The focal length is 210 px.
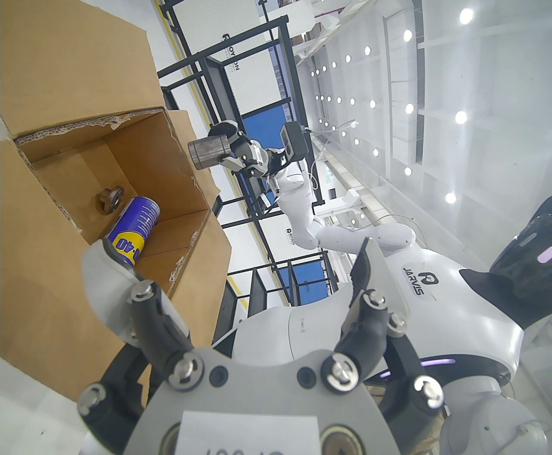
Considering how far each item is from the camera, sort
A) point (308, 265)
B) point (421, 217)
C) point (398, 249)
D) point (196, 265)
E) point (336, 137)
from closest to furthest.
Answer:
point (196, 265)
point (398, 249)
point (308, 265)
point (421, 217)
point (336, 137)

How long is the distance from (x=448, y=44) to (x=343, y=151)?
3.44 metres

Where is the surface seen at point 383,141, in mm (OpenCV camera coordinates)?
(3056, -2300, 5139)

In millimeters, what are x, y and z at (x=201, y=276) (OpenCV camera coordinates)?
(-113, 82, 373)

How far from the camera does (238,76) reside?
252.5 cm

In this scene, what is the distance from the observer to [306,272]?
3.15 metres

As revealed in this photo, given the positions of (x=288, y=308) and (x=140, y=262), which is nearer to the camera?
(x=140, y=262)

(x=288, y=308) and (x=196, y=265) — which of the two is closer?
(x=196, y=265)

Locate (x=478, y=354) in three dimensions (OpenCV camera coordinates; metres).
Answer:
(0.352, 0.201, 0.304)

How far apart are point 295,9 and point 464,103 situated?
11.619 ft

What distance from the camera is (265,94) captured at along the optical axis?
2621 millimetres

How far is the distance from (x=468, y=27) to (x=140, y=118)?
206.55 inches

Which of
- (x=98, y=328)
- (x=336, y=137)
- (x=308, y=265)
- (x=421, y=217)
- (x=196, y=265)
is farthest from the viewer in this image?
(x=336, y=137)

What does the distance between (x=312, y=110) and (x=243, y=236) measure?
529.8cm

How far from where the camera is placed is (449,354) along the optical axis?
1.050 feet

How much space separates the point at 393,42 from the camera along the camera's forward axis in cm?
397.0

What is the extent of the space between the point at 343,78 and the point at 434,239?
478.1 centimetres

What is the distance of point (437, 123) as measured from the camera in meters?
3.92

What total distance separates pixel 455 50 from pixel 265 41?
11.335 feet

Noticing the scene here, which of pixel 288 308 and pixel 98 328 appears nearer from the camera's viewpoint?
pixel 98 328

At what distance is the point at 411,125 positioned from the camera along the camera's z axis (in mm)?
4366

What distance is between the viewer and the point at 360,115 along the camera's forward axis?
17.918 ft

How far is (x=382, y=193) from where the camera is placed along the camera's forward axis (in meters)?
5.53
